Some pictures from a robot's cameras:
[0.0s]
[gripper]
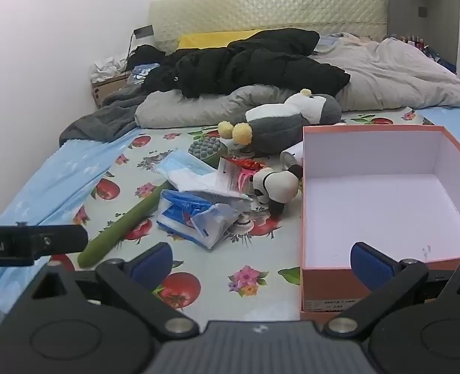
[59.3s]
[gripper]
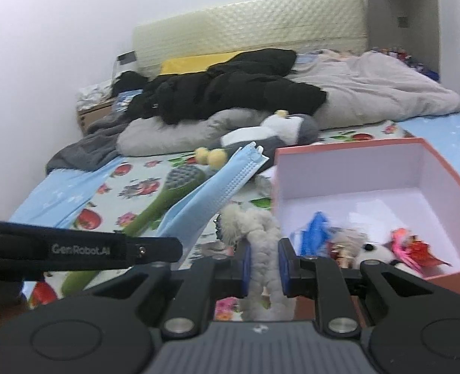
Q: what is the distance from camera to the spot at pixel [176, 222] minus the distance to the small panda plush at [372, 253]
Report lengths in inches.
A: -4.8 in
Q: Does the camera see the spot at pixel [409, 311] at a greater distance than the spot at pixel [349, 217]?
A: No
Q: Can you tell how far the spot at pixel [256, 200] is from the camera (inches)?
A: 24.2 in
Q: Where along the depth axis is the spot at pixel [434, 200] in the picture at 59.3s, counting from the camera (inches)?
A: 16.7 in
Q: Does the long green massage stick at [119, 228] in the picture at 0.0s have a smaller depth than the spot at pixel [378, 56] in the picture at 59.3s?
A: Yes
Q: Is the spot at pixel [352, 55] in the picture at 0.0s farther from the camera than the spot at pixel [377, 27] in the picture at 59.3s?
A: No
